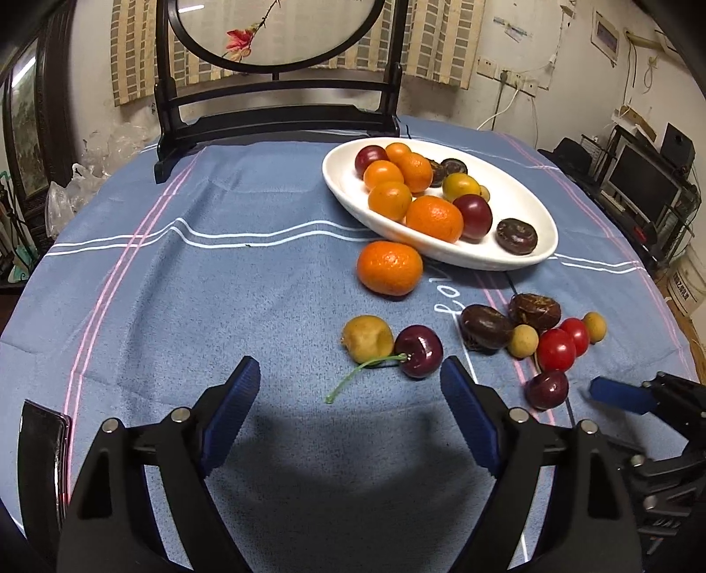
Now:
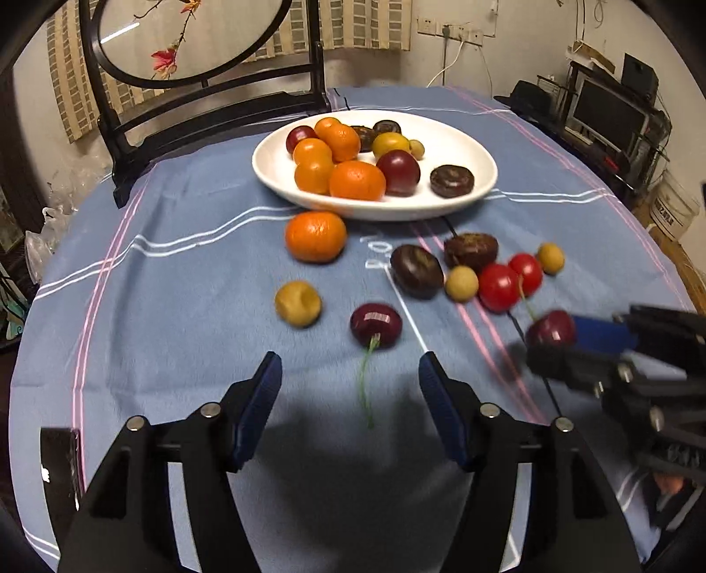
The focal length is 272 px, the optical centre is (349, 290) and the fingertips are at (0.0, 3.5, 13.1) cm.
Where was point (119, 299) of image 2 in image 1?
[146, 286]
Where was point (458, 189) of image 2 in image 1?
[523, 246]
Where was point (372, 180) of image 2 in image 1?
[455, 221]
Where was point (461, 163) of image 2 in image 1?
[526, 219]
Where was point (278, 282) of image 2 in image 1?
[343, 310]
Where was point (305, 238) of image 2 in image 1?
[384, 269]
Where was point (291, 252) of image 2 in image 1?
[360, 279]
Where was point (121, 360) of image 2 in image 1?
[139, 360]
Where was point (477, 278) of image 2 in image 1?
[538, 339]
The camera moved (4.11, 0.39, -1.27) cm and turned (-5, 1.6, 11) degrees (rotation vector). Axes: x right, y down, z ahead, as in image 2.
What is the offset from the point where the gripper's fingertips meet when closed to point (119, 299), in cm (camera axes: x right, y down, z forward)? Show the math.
Match in image 1: (146, 286)
Lens distortion: too large to triangulate
Depth: about 16.2 cm
Right of the camera: about -18.7 cm
Down from the camera: about 0.8 cm
From the fingertips = (right, down, depth) - fingertips = (-18.7, 0.8, 16.2) - (0.0, 3.5, 13.1) = (-18.7, -2.7, 3.1) cm
Between the fingers? no
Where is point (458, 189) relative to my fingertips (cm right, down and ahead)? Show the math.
Match in image 1: (523, 246)
Lens distortion: too large to triangulate
Depth: about 21.5 cm
Right of the camera: about 9.7 cm
Down from the camera: about -8.9 cm
From the fingertips = (right, down, depth) - fingertips = (9.7, -8.9, 21.5) - (0.0, 3.5, 13.1) = (9.7, -12.4, 8.4) cm
Between the fingers? no
